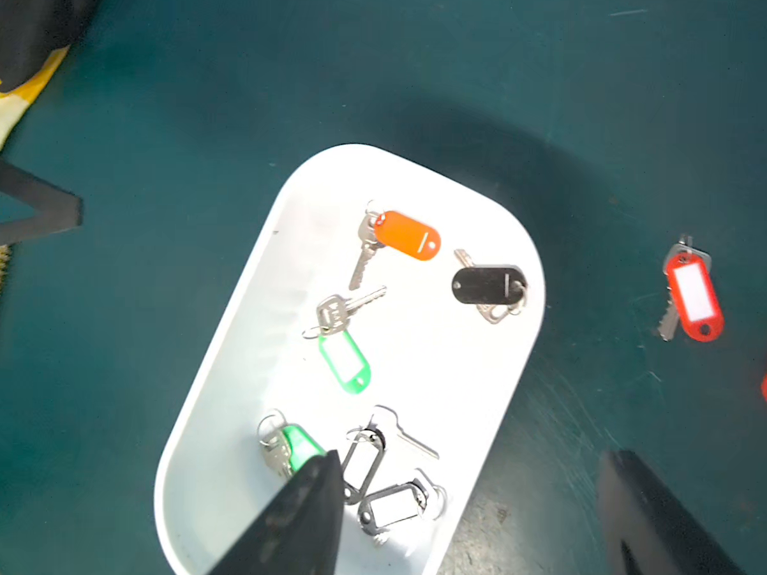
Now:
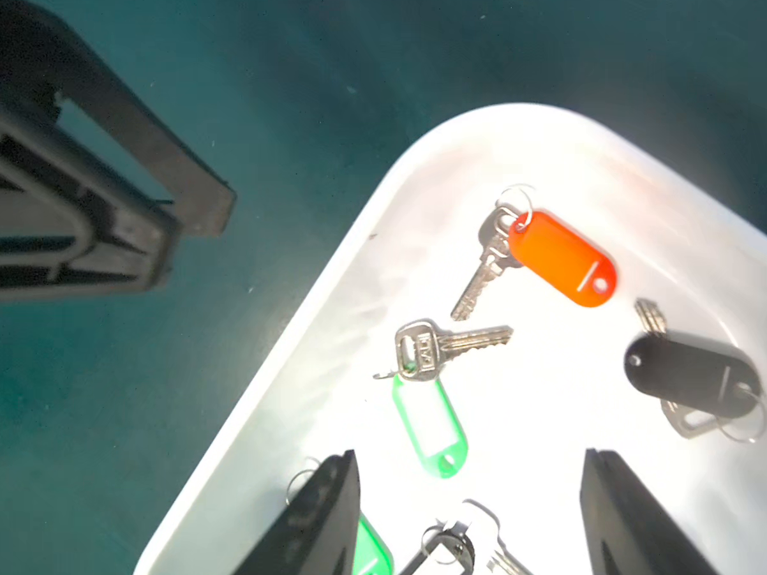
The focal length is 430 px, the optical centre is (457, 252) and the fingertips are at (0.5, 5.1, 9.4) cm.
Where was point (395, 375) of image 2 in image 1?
[319, 335]
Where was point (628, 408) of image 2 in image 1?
[460, 317]
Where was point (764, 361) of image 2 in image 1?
[524, 266]
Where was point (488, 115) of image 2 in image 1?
[329, 155]
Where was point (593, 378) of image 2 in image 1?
[439, 305]
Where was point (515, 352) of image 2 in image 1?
[392, 301]
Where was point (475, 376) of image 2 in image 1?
[370, 322]
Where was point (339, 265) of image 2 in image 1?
[258, 253]
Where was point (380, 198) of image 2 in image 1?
[276, 211]
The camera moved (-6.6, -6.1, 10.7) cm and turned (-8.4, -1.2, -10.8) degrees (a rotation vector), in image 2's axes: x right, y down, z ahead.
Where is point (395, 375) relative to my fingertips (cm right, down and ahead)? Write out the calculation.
Match in image 1: (319, 335)
Lens distortion: small
Corrected for the turn = (319, 335) rotated by (8.4, 1.2, 10.8) degrees = (324, 245)
Shift in y = 245 - 375 = -130 px
Pixels from centre = 245 - 252 = -7 px
Depth = (focal length × move down - pixels from centre × move ahead) / shift = (430 × (-6.1) - (-7) × 10.7) / (-130) = (-2623 - (-74.9)) / (-130) = -2548.1 / (-130) = 19.6 cm
Right of the camera ≈ -2.9 cm
Down from the camera ≈ 5.2 cm
From the fingertips = (right, down, depth) - fingertips = (-2.9, 5.2, 19.6) - (0.5, 5.1, 9.4) = (-3.4, 0.1, 10.2) cm
Is that point where the fingertips would close? no
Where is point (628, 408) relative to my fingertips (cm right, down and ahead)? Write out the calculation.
Match in image 1: (460, 317)
Lens distortion: small
Corrected for the turn = (460, 317) rotated by (8.4, 1.2, 10.8) degrees = (463, 254)
Shift in x = 463 - 628 = -165 px
Pixels from centre = 463 - 457 = 6 px
Depth = (focal length × move right - pixels from centre × move ahead) / shift = (430 × (-6.6) - 6 × 10.7) / (-165) = (-2838 - 64.2) / (-165) = -2902.2 / (-165) = 17.6 cm
Right of the camera ≈ 7.0 cm
Down from the camera ≈ 6.0 cm
From the fingertips = (right, down, depth) - fingertips = (7.0, 6.0, 17.6) - (0.5, 5.1, 9.4) = (6.5, 0.9, 8.2) cm
Is that point where the fingertips would close? no
